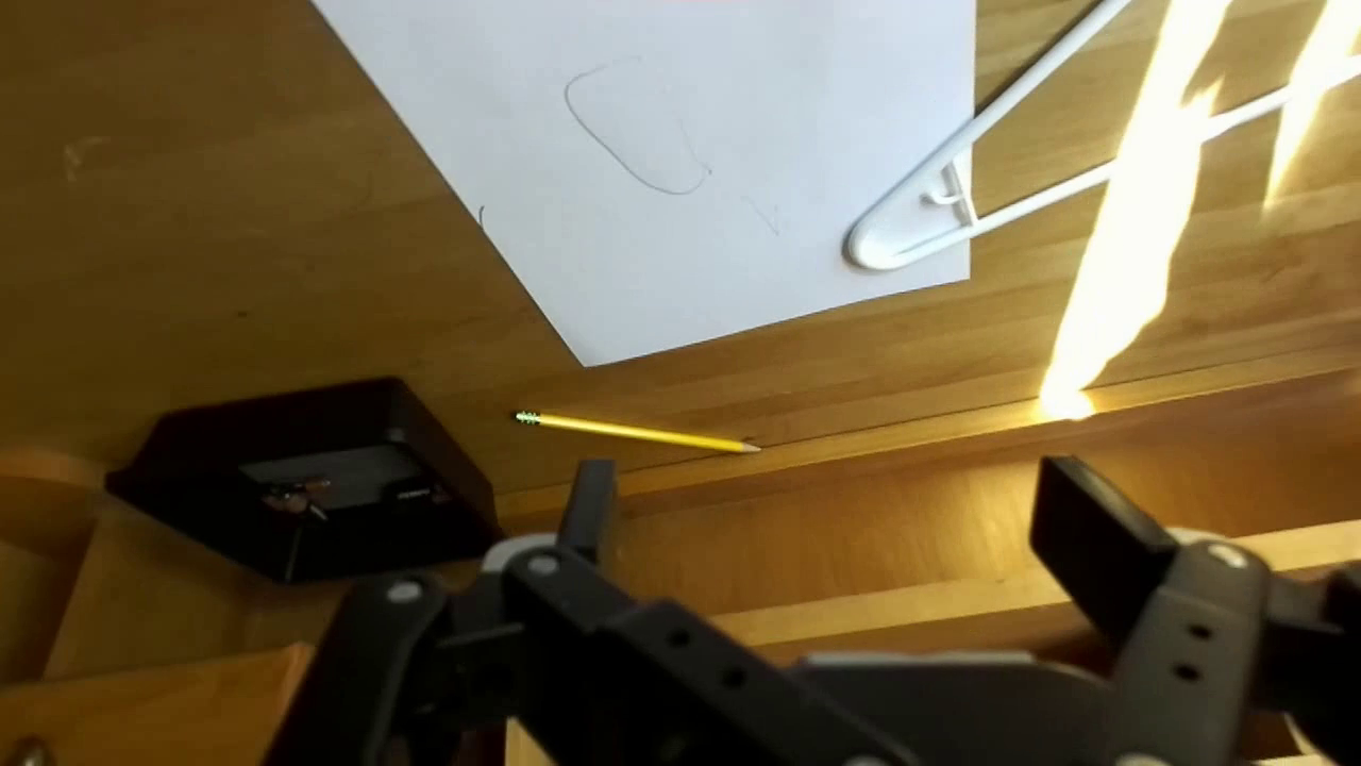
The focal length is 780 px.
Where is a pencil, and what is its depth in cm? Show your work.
Location: (638, 433)
Edge pixels: (513, 415), (762, 451)
Apparent size = sqrt((762 - 513)^2 + (451 - 415)^2) = 252 px
Physical size ≈ 17.9 cm
Depth = focal length * physical size / apparent size = 780 * 17.9 / 252 = 55.4 cm
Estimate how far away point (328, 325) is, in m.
0.409
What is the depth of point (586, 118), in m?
0.317
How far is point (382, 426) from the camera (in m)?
0.427
